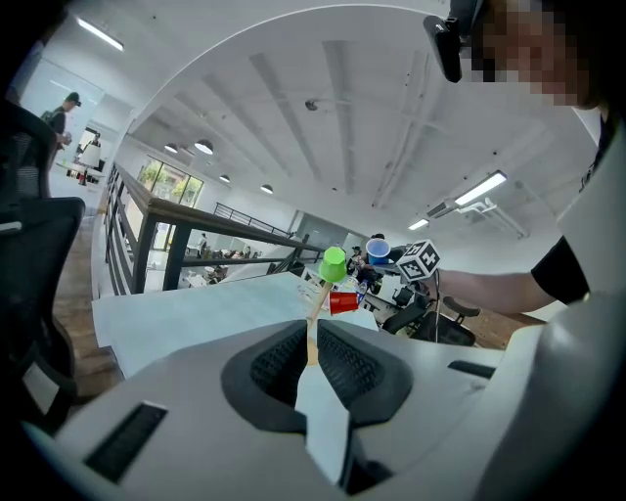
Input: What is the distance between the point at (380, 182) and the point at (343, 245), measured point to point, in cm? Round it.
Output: 303 centimetres
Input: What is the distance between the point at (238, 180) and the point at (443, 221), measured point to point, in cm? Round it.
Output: 856 centimetres
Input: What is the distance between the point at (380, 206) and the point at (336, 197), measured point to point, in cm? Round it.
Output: 188 centimetres
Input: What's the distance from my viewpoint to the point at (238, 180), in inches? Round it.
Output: 256 inches
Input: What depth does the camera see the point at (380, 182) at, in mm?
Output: 3955 millimetres
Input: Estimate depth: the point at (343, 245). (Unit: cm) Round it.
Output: 628 centimetres
